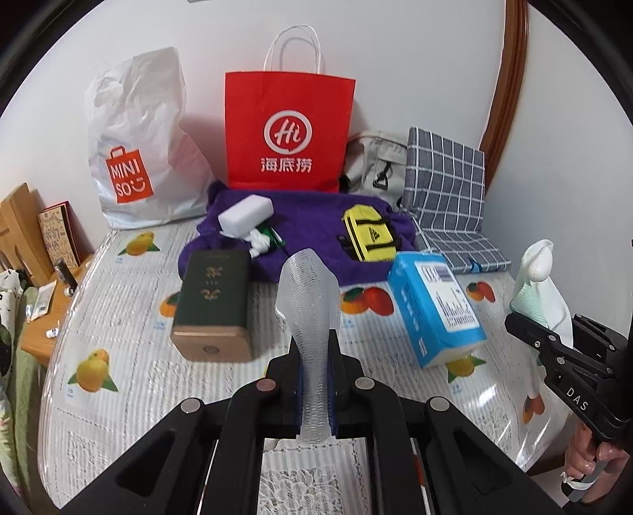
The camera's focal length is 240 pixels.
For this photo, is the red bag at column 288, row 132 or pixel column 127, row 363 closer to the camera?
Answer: Pixel column 127, row 363
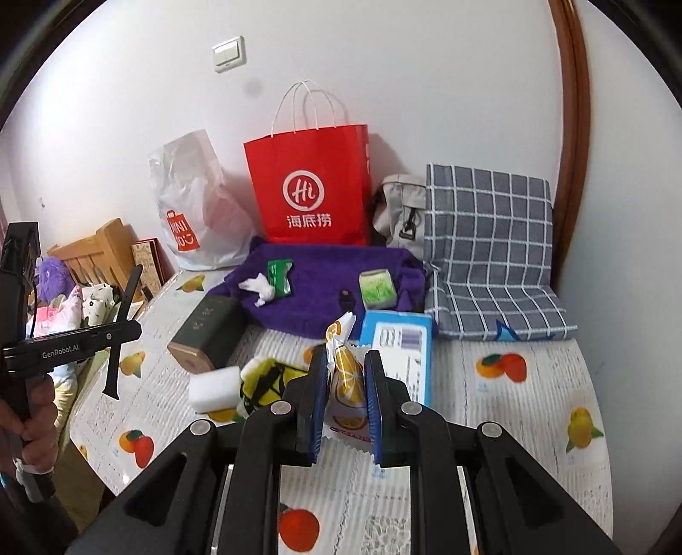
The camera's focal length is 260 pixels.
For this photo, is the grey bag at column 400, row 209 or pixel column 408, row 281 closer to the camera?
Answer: Pixel column 408, row 281
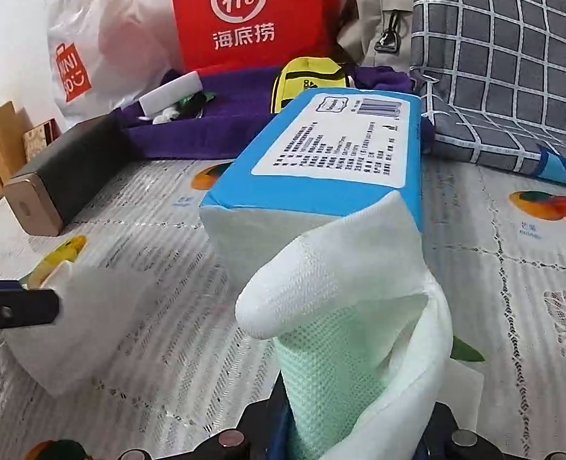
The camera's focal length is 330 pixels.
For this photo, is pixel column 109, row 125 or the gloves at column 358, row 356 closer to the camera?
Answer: The gloves at column 358, row 356
